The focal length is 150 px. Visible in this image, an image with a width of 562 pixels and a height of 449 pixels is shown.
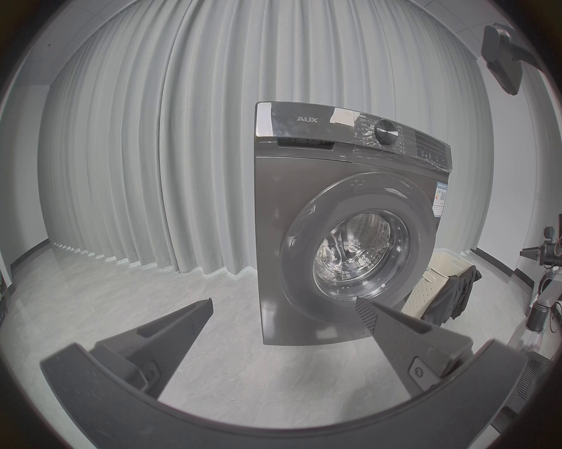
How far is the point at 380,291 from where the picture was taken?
0.422 meters

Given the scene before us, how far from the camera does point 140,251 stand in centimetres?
92.4

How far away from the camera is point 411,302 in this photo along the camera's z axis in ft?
1.508

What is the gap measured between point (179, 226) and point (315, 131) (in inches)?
38.46

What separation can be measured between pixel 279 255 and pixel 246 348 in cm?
51.7

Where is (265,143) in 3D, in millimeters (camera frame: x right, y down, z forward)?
(-31, -170, 299)

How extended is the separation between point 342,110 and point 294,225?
0.915ft

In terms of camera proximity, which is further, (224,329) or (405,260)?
(224,329)

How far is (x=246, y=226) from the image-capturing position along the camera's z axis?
948 millimetres

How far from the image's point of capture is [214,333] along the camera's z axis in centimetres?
58.7

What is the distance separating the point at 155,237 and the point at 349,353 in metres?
1.327

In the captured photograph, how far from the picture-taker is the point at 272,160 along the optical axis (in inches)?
12.28

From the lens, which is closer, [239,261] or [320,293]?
[320,293]

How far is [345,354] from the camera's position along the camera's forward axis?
0.500 meters

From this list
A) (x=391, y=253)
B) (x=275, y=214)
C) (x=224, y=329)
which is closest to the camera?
(x=275, y=214)

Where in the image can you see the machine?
[344,229]

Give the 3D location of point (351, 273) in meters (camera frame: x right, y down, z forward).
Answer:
(0.245, 0.171, 0.486)

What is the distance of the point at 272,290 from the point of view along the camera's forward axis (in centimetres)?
42.9
